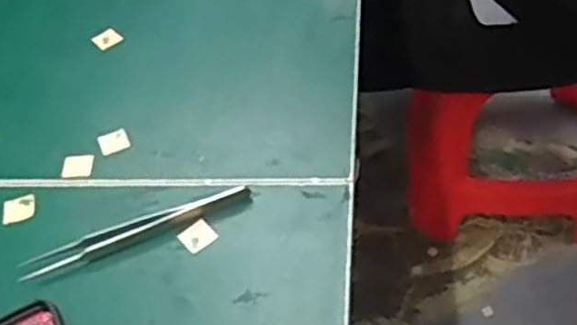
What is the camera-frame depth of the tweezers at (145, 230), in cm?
35.2
